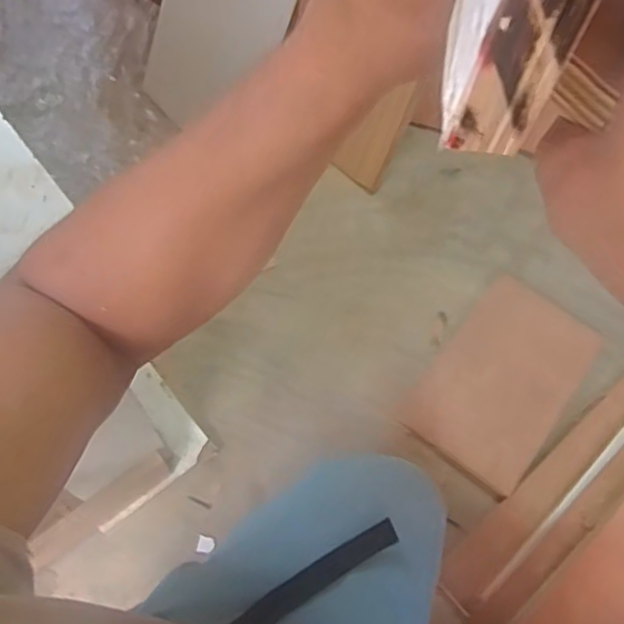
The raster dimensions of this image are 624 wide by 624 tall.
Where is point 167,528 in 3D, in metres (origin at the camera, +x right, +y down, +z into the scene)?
(-0.211, 0.315, 0.935)

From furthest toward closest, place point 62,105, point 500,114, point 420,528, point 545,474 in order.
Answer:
point 62,105 > point 545,474 > point 420,528 > point 500,114

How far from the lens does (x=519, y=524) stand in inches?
35.23

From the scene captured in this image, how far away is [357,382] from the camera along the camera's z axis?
101.4 cm

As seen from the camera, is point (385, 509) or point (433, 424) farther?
point (433, 424)

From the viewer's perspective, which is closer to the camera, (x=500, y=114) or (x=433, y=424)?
(x=500, y=114)

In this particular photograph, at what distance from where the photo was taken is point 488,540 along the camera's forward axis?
89.7cm

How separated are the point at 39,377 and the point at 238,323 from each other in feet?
2.449

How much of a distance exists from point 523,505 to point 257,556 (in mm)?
451

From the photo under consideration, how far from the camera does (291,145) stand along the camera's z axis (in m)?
0.272

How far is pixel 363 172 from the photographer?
1.147 meters

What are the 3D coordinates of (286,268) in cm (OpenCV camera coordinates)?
(-4.4, -7.4, 108.4)

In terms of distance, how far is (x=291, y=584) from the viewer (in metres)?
0.593

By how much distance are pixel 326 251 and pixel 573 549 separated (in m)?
0.580

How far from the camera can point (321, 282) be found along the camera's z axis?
3.515 ft

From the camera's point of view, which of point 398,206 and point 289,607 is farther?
point 398,206

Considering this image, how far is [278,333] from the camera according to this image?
40.86 inches

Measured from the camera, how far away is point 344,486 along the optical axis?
2.279 ft

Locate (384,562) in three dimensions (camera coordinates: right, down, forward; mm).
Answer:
(70, 242, 620)

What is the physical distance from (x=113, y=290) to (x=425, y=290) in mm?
816

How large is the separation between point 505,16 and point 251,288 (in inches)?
37.17

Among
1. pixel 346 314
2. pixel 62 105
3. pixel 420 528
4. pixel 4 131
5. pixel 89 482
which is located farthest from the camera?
pixel 62 105

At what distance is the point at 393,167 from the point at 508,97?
42.03 inches
